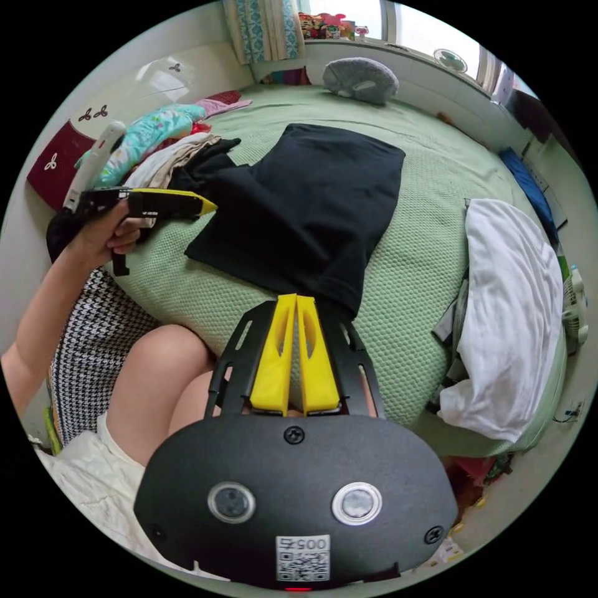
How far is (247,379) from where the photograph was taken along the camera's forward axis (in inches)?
2.59

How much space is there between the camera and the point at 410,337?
17.9cm

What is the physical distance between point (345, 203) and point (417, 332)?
209 mm

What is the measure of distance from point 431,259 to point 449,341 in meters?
0.116

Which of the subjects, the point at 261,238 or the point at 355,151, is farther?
the point at 355,151

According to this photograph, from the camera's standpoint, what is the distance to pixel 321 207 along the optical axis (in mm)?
234

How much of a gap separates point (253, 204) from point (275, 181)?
94 mm

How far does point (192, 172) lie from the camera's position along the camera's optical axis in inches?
10.66

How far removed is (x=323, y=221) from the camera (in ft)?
0.738

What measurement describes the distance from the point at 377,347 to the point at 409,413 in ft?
0.311

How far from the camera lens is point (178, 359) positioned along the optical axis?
0.189 m

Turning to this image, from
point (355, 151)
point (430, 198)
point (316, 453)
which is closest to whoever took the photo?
point (316, 453)

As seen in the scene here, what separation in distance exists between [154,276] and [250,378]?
12.85 inches

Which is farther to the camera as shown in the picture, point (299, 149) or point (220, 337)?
point (299, 149)

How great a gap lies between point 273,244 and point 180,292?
16.7 centimetres

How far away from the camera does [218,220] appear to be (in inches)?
9.59

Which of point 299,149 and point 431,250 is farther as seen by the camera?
point 299,149

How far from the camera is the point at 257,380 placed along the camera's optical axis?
2.61 inches

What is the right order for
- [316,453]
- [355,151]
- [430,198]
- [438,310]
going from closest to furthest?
1. [316,453]
2. [438,310]
3. [430,198]
4. [355,151]

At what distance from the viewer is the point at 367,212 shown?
226 millimetres

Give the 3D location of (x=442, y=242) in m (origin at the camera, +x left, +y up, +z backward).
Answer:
(-0.220, 0.093, -0.205)

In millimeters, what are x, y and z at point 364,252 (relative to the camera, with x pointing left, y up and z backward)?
(-81, 64, -206)

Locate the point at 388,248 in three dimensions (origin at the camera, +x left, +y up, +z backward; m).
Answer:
(-0.121, 0.075, -0.214)
